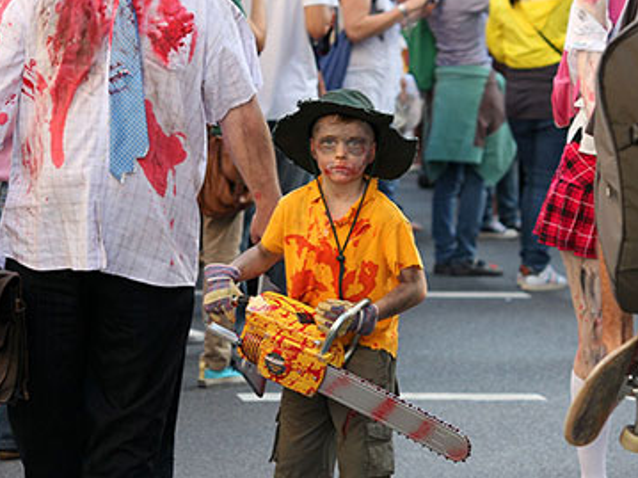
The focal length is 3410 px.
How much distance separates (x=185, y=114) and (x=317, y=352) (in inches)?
36.8

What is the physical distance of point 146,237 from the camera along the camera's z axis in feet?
32.9

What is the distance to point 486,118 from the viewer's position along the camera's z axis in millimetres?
22544

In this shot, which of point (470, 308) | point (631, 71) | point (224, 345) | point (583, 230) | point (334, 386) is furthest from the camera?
point (470, 308)

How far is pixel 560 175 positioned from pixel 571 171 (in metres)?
0.12

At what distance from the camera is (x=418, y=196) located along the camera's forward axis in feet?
99.5

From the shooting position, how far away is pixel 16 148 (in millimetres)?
10143

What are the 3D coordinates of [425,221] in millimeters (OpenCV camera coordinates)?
(856, -143, 27398)

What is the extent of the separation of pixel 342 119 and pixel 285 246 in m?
0.44

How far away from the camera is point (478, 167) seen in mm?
22706

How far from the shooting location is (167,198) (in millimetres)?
10101

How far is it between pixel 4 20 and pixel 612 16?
2543mm

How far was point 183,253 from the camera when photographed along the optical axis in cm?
1025

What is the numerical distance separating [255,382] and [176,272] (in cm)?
42

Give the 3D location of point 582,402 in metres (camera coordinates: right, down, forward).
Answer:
(0.58, 0.36, 7.48)

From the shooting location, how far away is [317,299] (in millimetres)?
10147

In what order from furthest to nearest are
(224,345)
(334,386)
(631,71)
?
(224,345), (334,386), (631,71)

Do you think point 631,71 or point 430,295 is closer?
point 631,71

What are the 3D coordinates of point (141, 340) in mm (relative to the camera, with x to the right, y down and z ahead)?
(-532, 303, 10224)

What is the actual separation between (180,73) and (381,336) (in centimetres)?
97

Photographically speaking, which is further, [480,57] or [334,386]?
[480,57]

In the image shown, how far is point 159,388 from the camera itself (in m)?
10.4
